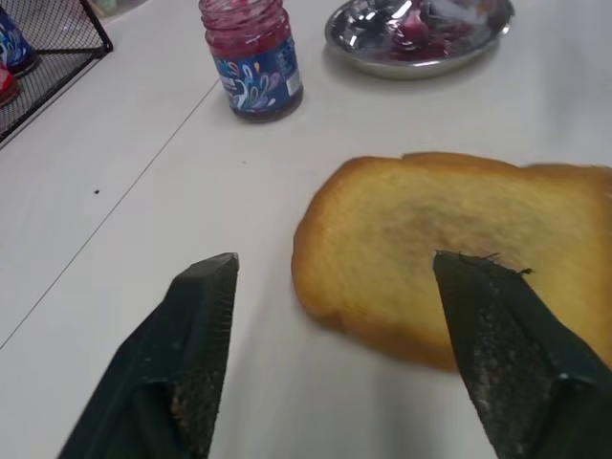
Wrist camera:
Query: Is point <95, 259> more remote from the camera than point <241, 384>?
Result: yes
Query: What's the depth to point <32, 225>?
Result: 25.6 centimetres
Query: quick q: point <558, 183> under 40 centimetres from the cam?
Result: yes
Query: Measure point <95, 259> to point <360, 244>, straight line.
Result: 15.7 centimetres
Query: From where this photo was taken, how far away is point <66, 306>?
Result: 20.9 centimetres
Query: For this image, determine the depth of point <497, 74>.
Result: 26.9 centimetres
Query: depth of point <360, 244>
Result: 17.9 centimetres
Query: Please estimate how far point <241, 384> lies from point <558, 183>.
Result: 17.2 centimetres
